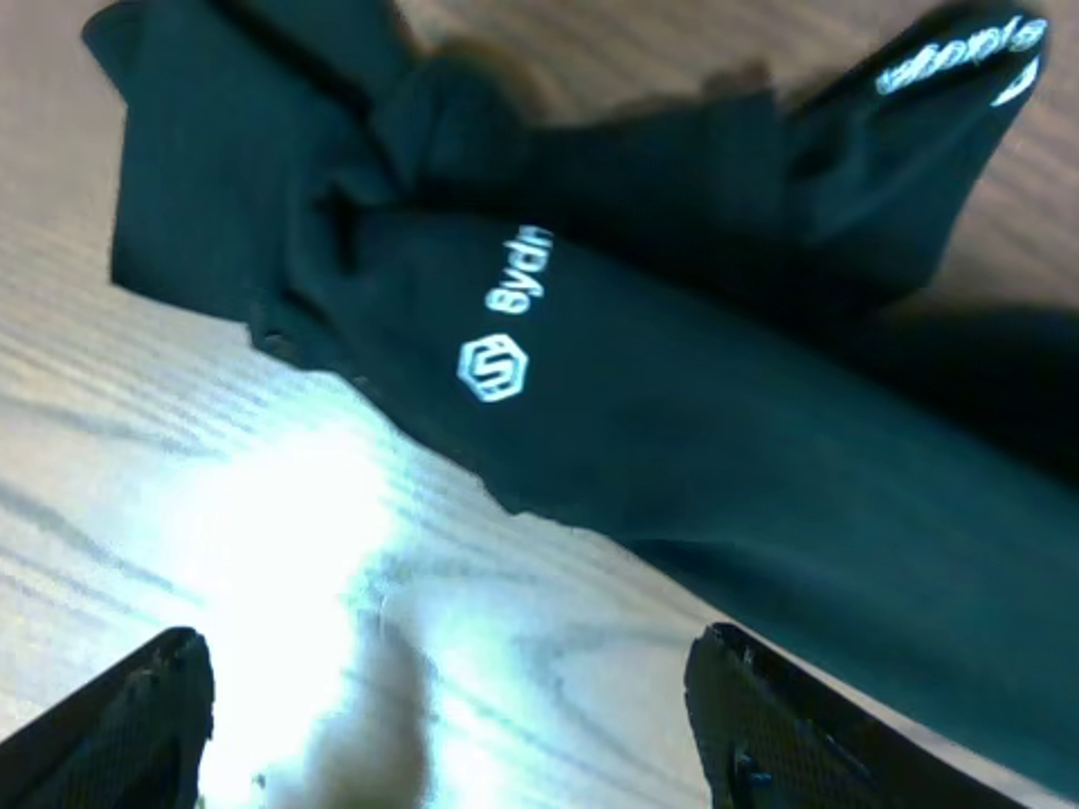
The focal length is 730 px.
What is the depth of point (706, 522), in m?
0.256
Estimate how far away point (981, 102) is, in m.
0.265
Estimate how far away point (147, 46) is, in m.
0.273
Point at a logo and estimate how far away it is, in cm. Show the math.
Location: (488, 360)
Opposite edges: (493, 335), (493, 401)
Size in pixels = 401 − 335 = 66 px
Physical size ≈ 2.3 cm
Depth = focal length × physical size / size in pixels = 730 × 2.3 / 66 = 25.4 cm
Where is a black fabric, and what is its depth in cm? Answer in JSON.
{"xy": [354, 212], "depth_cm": 27.7}
